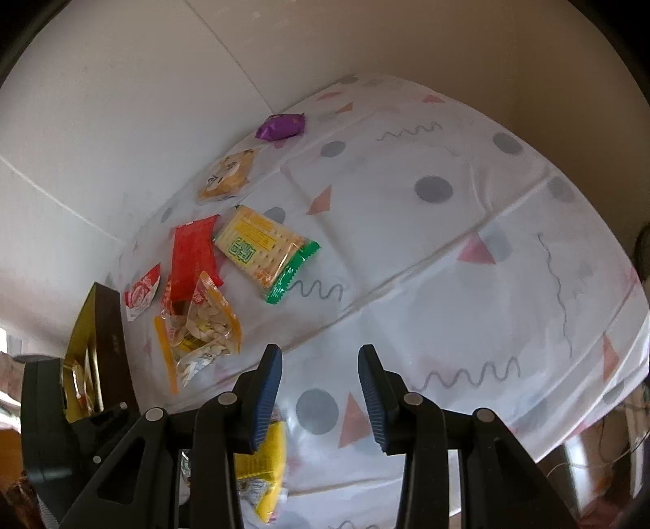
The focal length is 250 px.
<question>depth from camera for the small purple wrapper at (280, 126)
(A) 0.262 metres
(B) 0.528 metres</question>
<answer>A</answer>
<question>How much distance separates the camera from pixel (472, 302)?
(A) 0.038 metres
(B) 0.071 metres
(C) 0.132 metres</question>
<answer>C</answer>
<question>Where along the depth axis is the orange biscuit packet at (227, 175), counting from the camera?
(A) 1.561 metres
(B) 0.856 metres
(C) 0.258 metres
(D) 0.470 metres</question>
<answer>C</answer>
<question>Report the point-to-point distance between the counter at (467, 309) and the orange biscuit packet at (227, 175).
(A) 2.702 metres
(B) 1.257 metres
(C) 0.585 metres
(D) 0.272 metres</question>
<answer>D</answer>
<question>In this picture, how far from the camera is the counter at (467, 309)?
(A) 0.275 metres
(B) 0.132 metres</question>
<answer>B</answer>
<question>How much farther from the camera is pixel (154, 154) than pixel (271, 209)?
(A) 0.074 metres
(B) 0.107 metres</question>
<answer>A</answer>
<question>What's the z-distance of pixel (418, 175) from the camera?
(A) 0.108 metres
(B) 0.181 metres</question>
<answer>B</answer>
<question>How far off is pixel (396, 267) from whoever took this picture?
(A) 0.161 metres
(B) 0.324 metres</question>
<answer>A</answer>
